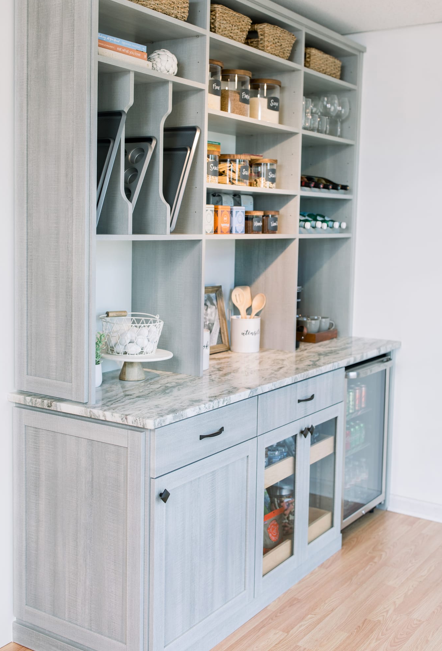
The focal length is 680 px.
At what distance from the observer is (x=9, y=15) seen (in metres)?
2.16

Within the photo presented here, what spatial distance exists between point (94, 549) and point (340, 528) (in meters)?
1.41

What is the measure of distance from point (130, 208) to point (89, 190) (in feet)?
0.63

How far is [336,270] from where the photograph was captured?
3655 millimetres

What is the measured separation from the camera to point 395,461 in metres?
3.55

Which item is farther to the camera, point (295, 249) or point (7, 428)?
point (295, 249)

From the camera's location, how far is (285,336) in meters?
3.25

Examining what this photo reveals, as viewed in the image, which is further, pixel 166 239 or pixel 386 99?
pixel 386 99

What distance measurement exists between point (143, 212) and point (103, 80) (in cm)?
46

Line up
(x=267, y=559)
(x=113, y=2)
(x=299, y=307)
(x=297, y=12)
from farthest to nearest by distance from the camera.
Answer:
(x=299, y=307), (x=297, y=12), (x=267, y=559), (x=113, y=2)

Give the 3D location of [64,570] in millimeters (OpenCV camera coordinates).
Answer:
(-501, 786, 2184)

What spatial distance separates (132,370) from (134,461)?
54 centimetres

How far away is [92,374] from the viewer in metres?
2.10

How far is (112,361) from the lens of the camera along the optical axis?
2660 mm

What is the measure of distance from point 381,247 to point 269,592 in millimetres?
1819

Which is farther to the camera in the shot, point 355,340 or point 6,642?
point 355,340

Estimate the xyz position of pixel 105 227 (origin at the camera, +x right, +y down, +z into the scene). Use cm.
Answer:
(-38, -33, 226)

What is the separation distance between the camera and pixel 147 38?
8.33 feet

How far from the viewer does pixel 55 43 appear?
2077 millimetres

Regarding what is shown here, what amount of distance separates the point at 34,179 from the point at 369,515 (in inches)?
94.6

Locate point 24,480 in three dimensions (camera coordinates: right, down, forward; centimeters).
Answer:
(-65, 52, 226)

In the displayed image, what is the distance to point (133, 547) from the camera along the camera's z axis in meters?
2.00

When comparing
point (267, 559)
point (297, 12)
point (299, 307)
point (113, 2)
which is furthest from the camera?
point (299, 307)
